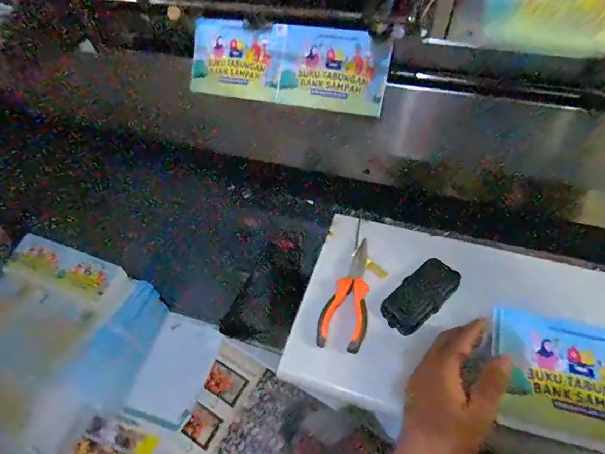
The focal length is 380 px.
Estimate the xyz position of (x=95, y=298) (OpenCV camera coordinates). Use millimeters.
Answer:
(-577, 200, 1068)

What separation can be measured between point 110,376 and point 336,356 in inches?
35.60

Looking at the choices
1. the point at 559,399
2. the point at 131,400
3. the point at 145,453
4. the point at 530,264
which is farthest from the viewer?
the point at 131,400

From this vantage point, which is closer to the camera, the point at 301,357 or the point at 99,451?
the point at 301,357

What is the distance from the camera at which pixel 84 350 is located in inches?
42.00

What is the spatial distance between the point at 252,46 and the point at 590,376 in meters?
0.59

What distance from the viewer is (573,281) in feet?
1.71

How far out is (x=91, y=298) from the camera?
1068 mm

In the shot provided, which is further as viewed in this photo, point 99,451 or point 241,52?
point 99,451

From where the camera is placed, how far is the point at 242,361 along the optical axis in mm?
1093

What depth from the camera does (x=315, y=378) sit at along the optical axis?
0.44m

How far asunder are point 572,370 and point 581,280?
17.4cm

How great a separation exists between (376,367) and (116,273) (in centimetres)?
88.4

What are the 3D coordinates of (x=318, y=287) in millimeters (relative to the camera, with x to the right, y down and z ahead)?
(21, 79, 498)

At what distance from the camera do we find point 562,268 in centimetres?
51.9

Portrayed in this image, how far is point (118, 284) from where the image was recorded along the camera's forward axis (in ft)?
3.59

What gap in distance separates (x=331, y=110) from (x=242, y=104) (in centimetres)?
15.2

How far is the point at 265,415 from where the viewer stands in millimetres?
1021

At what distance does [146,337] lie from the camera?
114.5 centimetres

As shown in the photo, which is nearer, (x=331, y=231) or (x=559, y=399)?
(x=559, y=399)

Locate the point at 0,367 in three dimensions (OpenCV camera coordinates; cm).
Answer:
(-71.4, 33.2, 90.6)

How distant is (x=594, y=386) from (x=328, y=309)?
278 mm

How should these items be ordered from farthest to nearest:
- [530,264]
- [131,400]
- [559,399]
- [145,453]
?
[131,400], [145,453], [530,264], [559,399]
